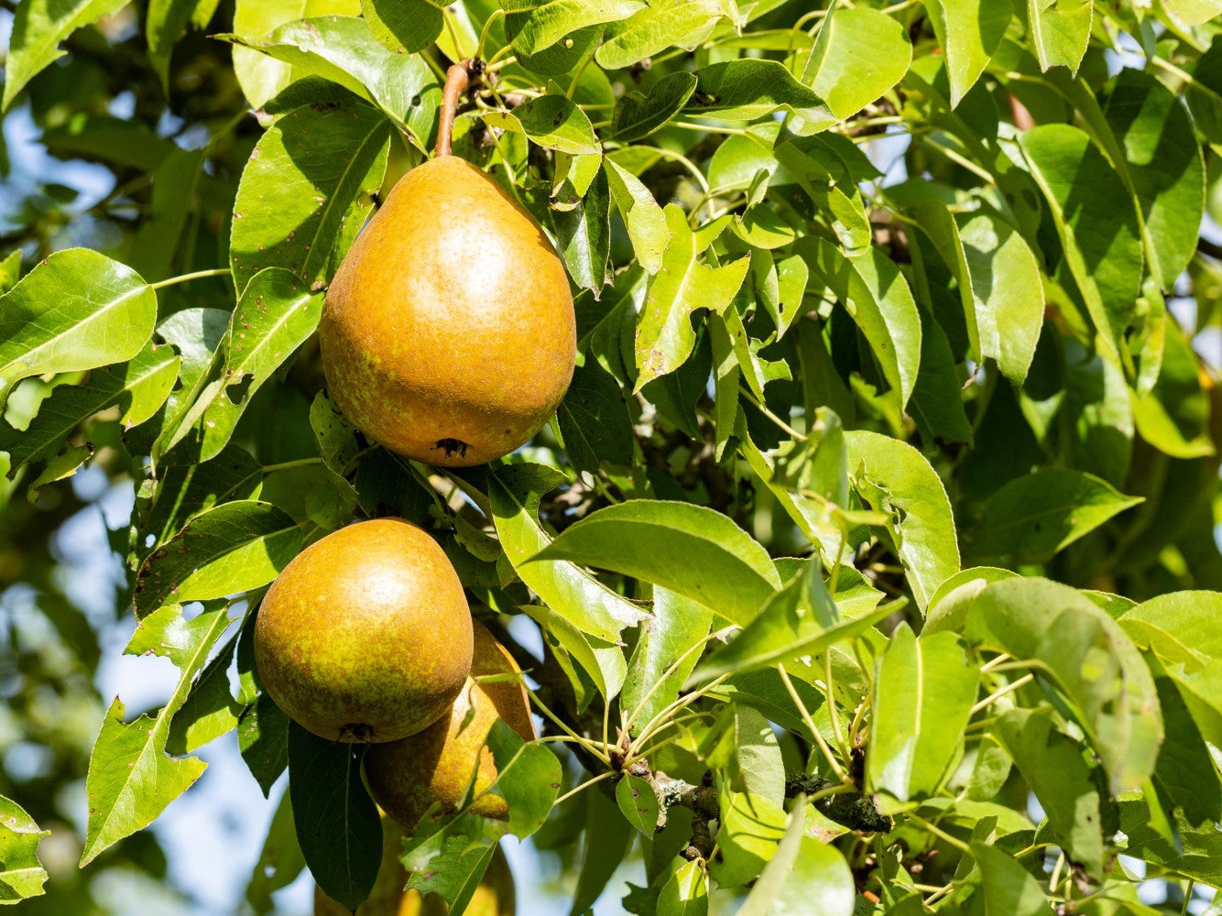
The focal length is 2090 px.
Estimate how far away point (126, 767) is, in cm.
55.4
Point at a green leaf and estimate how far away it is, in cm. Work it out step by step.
Location: (141, 752)
Endpoints: (85, 864), (217, 610)
Size in the image = √((217 - 85)² + (864 - 610)²) = 286 px
Physical size ≈ 7.6 cm
Depth = focal length × physical size / size in the image = 2090 × 7.6 / 286 = 55.5 cm
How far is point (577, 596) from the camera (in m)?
0.563
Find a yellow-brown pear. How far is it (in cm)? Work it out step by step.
Location: (448, 321)
Endpoints: (448, 465), (451, 156)
Size in the image = √((451 - 448)² + (465 - 156)²) = 309 px
Physical size ≈ 7.8 cm
Depth = focal length × physical size / size in the image = 2090 × 7.8 / 309 = 52.8 cm
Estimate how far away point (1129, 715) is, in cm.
44.7
